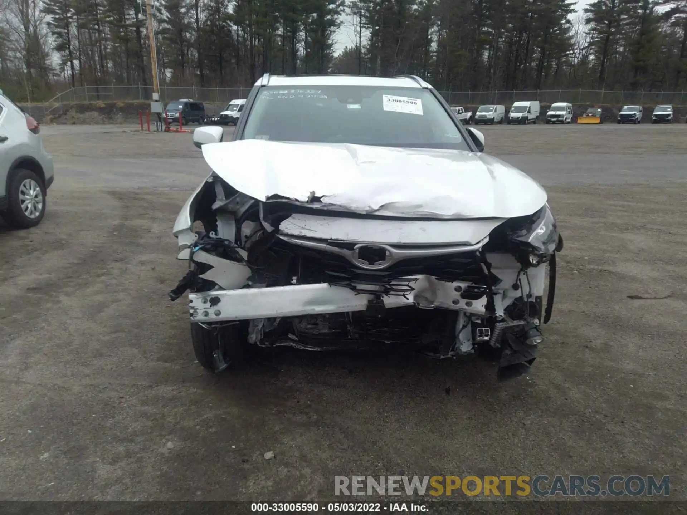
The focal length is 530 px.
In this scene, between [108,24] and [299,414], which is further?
[108,24]

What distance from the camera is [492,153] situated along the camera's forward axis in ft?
57.4

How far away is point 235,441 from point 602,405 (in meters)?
2.06

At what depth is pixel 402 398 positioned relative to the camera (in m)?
3.04

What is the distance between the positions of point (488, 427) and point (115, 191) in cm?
838

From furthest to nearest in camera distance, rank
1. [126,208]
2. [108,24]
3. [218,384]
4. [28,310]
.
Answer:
[108,24] → [126,208] → [28,310] → [218,384]

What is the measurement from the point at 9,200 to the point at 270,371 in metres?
4.62

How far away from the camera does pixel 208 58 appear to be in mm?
60000

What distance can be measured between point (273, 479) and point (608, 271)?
4317mm

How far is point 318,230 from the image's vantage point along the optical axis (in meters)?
2.60

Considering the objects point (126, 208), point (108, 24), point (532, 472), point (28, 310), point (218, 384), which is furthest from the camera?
point (108, 24)

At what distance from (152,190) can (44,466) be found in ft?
25.5

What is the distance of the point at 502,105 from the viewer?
47.7 m

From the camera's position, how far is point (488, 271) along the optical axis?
8.80 feet

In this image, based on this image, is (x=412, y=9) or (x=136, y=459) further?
(x=412, y=9)

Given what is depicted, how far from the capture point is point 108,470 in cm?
242

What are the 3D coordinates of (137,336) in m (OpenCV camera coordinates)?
(-1.48, 0.57, 3.78)

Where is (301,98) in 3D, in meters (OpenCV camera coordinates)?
(-0.35, -1.34, 4.43)

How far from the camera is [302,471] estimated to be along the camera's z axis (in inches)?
95.9

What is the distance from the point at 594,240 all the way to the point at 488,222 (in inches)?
178

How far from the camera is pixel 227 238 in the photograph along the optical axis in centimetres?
296

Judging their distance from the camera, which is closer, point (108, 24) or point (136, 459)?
point (136, 459)

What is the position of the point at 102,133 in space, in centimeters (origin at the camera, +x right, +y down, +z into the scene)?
(-1169, -600, 2553)
